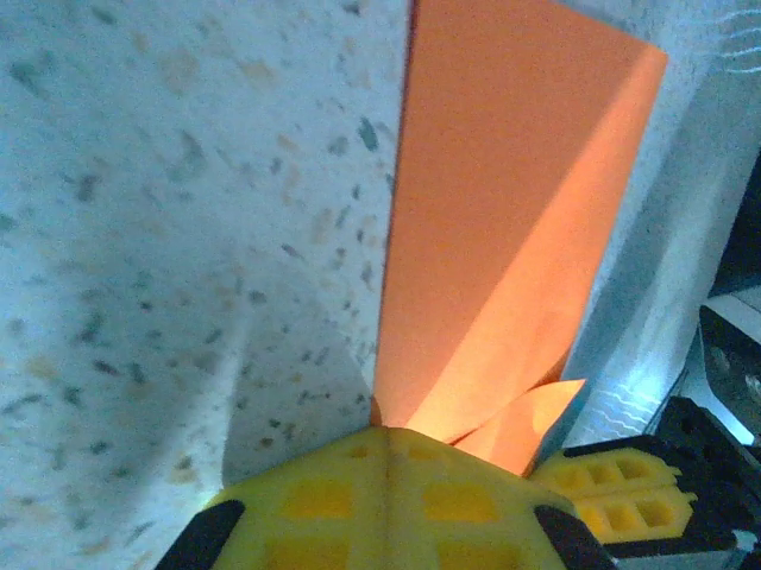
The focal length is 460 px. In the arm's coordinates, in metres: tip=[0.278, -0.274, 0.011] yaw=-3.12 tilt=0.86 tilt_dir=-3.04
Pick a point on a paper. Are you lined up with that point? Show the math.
Paper: at (500, 214)
Where the gripper would land if lowered straight down: (378, 448)
Gap right in the picture ≈ 0.038 m
Gap up in the picture ≈ 0.042 m
Picture right, in the arm's axes = (cos(yaw), sin(yaw)) = (cos(-3.12), sin(-3.12)) = (-1.000, -0.022)
Picture up, in the arm's axes = (-sin(yaw), cos(yaw)) = (0.022, -1.000)
Move = gap right × picture right + gap up × picture up = 0.038 × (-1.000, -0.022) + 0.042 × (0.022, -1.000) = (-0.037, -0.043) m
New position = tip + move = (0.278, -0.274) + (-0.037, -0.043) = (0.241, -0.317) m
Length of the move = √((-0.037)² + (-0.043)²) = 0.057 m
Lined up (within 0.02 m)? 0.057 ≥ 0.02, so no
